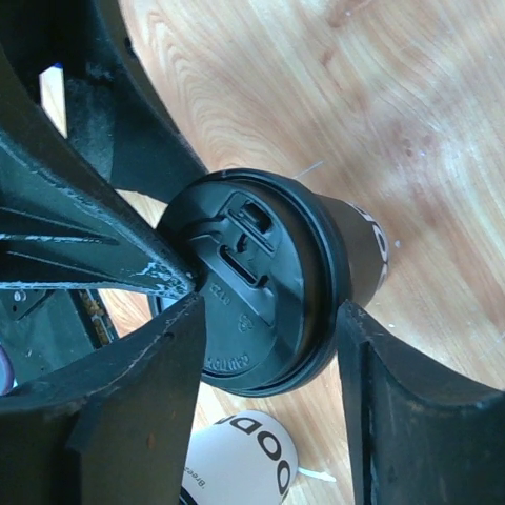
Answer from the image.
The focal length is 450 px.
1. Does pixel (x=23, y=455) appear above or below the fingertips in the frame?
below
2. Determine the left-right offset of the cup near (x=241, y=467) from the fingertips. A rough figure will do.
left by 2 cm
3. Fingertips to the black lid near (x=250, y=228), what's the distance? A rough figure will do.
3 cm
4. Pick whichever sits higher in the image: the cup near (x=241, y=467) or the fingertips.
the fingertips
